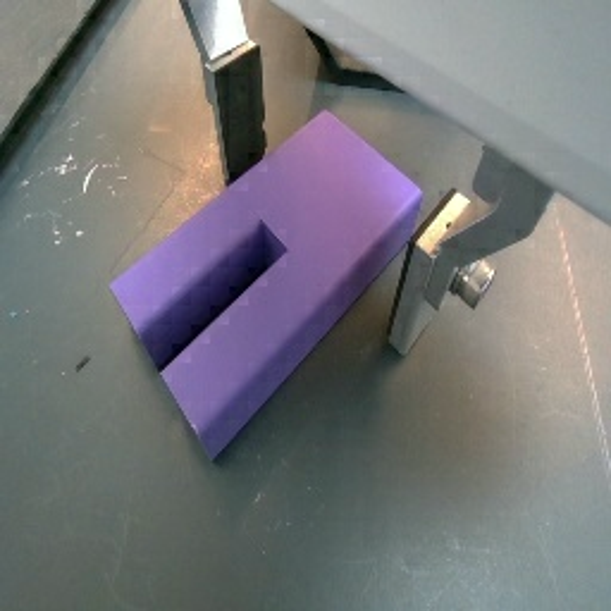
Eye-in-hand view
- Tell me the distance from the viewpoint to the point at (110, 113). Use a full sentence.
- The distance from the camera to the point at (110, 113) comes out to 0.191 m.
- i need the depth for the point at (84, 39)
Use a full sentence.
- The point at (84, 39) has a depth from the camera of 0.217 m.
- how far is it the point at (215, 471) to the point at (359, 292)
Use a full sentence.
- Taking depth into account, the point at (215, 471) and the point at (359, 292) are 0.068 m apart.
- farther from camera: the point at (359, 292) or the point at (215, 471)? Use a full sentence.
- Looking at the point at (359, 292) and the point at (215, 471), the one further back is the point at (359, 292).
